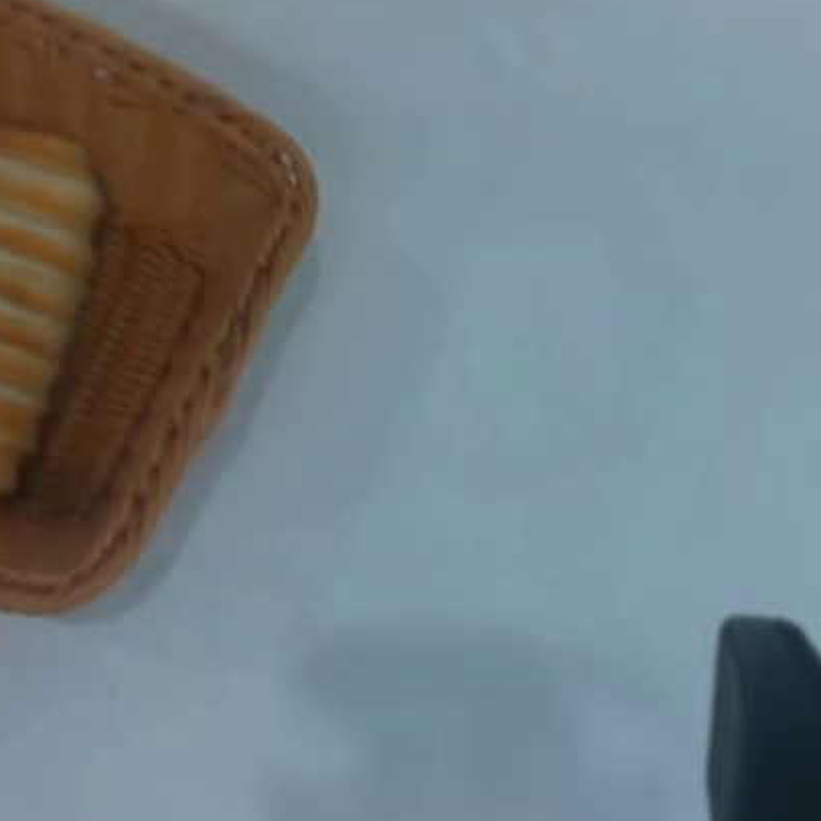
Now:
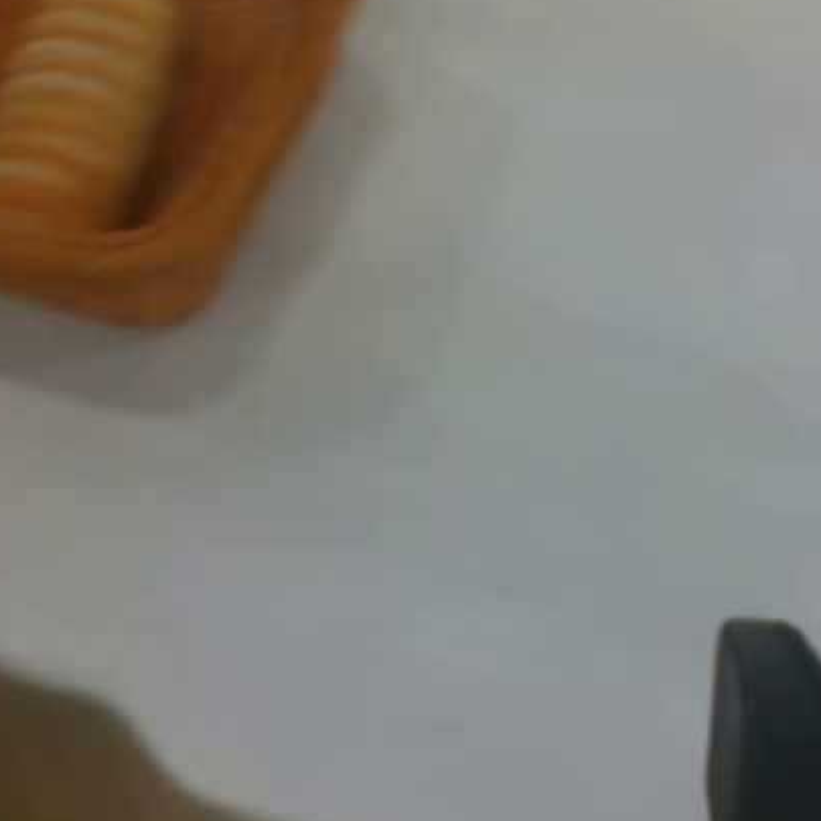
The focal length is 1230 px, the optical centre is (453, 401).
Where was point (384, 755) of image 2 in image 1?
out of view
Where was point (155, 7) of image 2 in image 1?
[72, 192]
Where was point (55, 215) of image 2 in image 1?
out of view
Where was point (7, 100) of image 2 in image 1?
out of view
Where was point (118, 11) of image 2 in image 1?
[37, 204]
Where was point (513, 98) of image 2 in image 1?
[438, 272]
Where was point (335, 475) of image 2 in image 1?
[228, 694]
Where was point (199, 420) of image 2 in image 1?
[104, 630]
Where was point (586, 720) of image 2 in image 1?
out of view
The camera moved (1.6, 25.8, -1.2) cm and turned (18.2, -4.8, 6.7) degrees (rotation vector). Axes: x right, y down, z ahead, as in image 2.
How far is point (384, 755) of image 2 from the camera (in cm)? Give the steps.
Same point in image 1: out of view, so can't triangulate
Depth ≈ 41.8 cm
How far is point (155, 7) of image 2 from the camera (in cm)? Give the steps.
Same point in image 1: (72, 192)
Lens distortion: small
With the camera's turn undone = (72, 192) rotated by (-18.2, 4.8, -6.7) degrees = (184, 625)
Parallax in y = 625 - 7 = 618 px
Pixels from centre = 625 - 401 = 224 px
Depth = (focal length * move down - pixels from centre * move ahead) / parallax = (1230 * 25.8 - 224 * (-1.2)) / 618 = (31734 - (-268.8)) / 618 = 32002.8 / 618 = 51.8 cm
